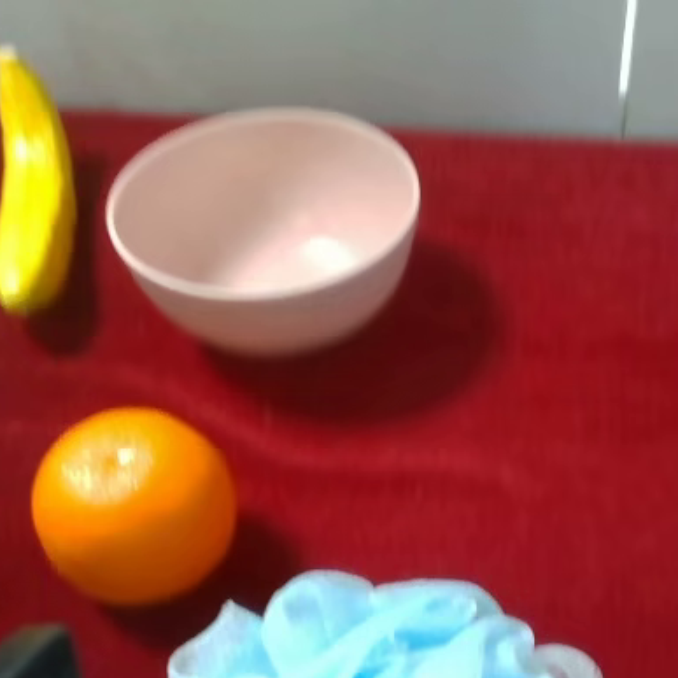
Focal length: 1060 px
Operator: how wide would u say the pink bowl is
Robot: Approximately 141 mm
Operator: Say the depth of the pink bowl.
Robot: Approximately 471 mm
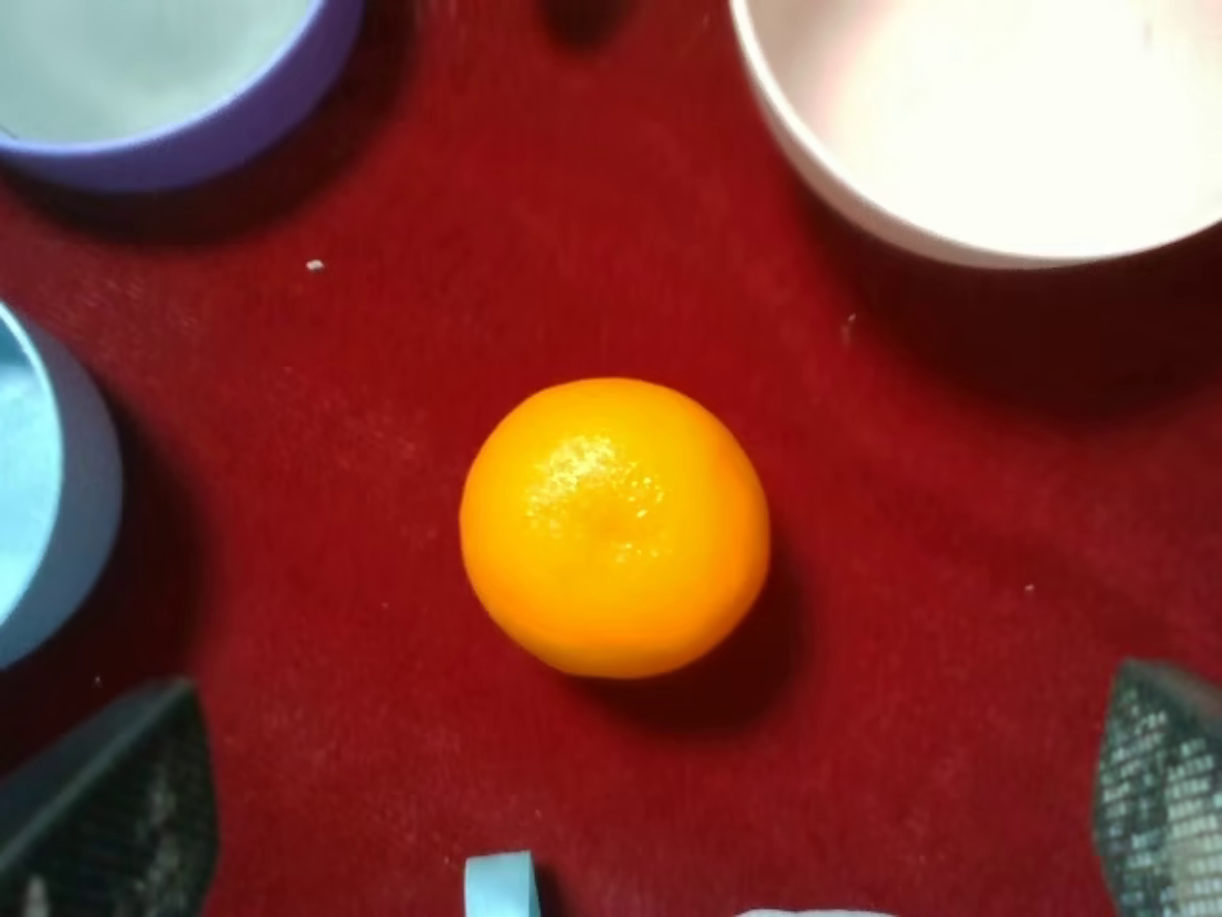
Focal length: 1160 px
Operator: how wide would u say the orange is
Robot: Approximately 74 mm
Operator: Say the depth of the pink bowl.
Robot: Approximately 343 mm
